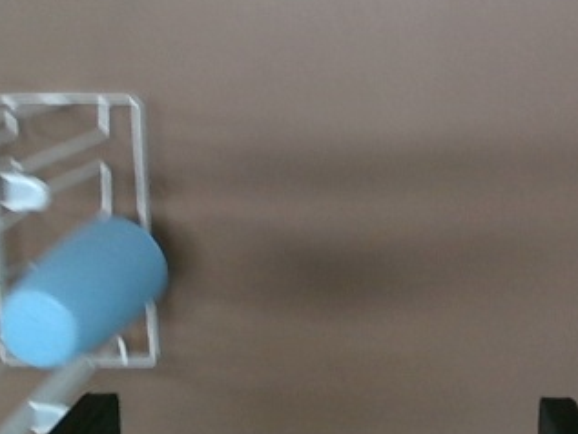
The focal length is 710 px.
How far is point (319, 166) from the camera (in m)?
0.562
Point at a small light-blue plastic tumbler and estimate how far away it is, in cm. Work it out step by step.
Location: (93, 283)
Edge pixels: (9, 351), (151, 237)
Span in pixels = √((151 − 9)² + (351 − 237)²) = 182 px
True span ≈ 12.3 cm
Depth = focal length × true span ÷ span in pixels = 710 × 12.3 ÷ 182 = 48.0 cm
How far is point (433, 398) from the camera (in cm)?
59.5
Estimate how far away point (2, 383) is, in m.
0.607
